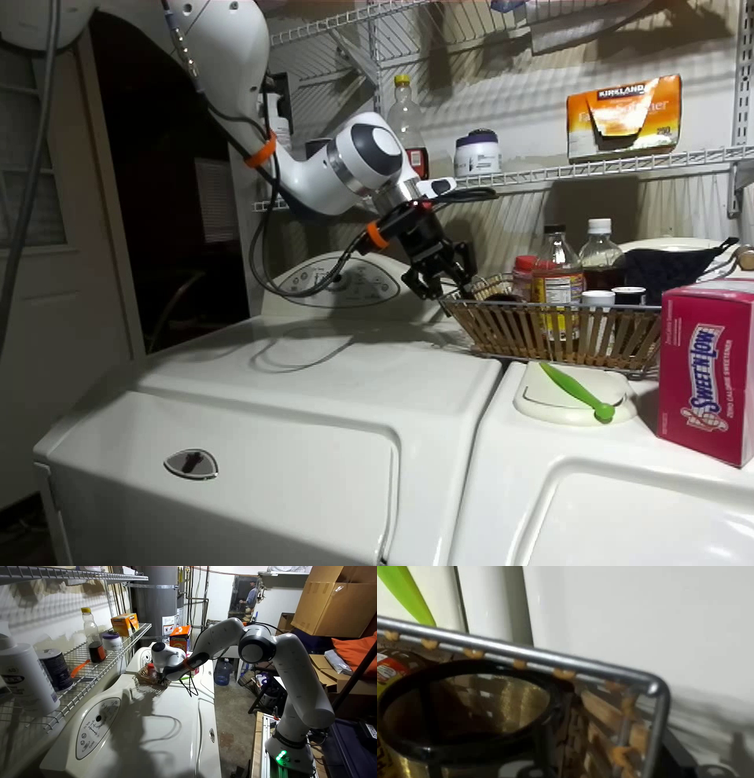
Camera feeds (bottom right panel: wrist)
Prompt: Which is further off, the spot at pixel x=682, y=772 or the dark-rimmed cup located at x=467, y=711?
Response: Between the spot at pixel x=682, y=772 and the dark-rimmed cup located at x=467, y=711, the more distant from the lens is the dark-rimmed cup located at x=467, y=711.

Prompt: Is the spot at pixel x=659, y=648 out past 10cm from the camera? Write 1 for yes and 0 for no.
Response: 1

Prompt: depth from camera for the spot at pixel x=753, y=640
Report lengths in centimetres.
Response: From where the picture was taken, the spot at pixel x=753, y=640 is about 22cm away.

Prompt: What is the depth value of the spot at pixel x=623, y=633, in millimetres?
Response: Looking through the camera, the spot at pixel x=623, y=633 is about 238mm away.

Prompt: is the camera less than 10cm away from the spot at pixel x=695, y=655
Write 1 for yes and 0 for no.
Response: 0

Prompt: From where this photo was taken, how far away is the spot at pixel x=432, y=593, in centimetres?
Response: Seen from the camera, the spot at pixel x=432, y=593 lies at a depth of 27cm.

